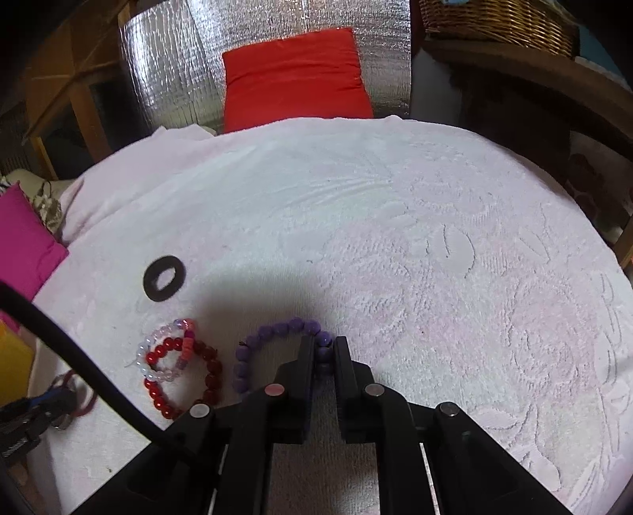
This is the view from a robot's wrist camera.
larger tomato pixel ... No larger tomato visible
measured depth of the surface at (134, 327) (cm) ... 15.8
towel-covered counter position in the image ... (435, 238)
